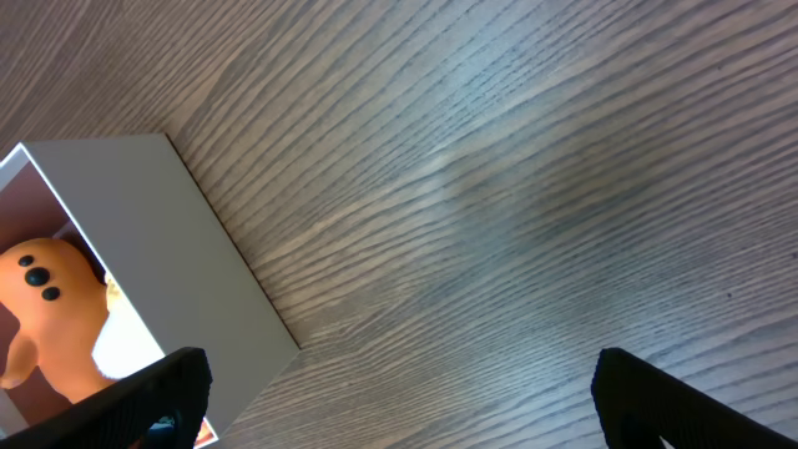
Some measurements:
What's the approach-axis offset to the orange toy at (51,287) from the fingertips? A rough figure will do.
18 centimetres.
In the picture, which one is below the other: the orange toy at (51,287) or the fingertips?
The fingertips.
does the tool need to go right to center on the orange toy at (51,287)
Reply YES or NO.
NO.
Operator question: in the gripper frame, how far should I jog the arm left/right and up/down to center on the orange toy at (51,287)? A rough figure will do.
25 centimetres to the left, 9 centimetres down.
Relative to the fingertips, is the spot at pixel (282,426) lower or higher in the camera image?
Lower.
